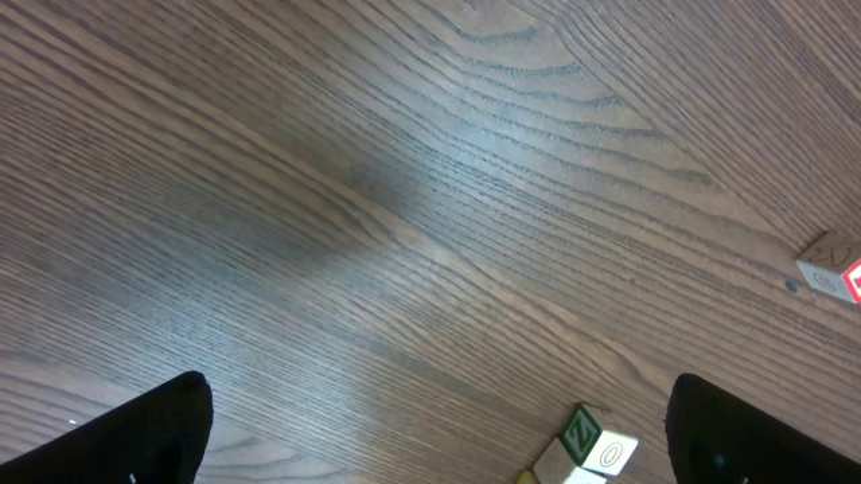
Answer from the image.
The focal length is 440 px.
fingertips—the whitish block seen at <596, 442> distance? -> about 23.1 cm
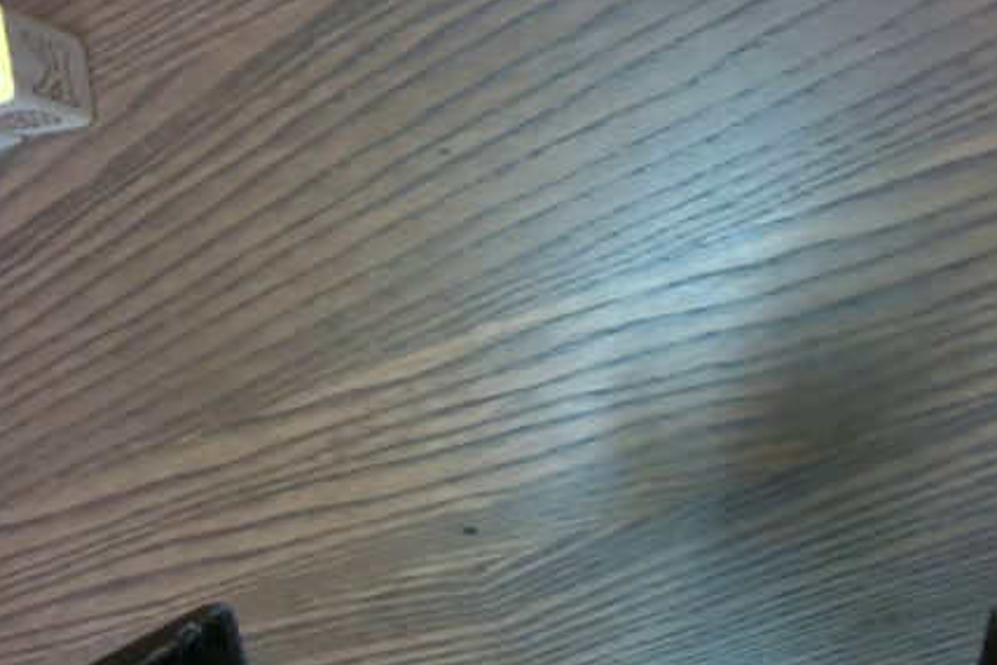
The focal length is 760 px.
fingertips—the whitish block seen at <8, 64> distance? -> about 26.6 cm
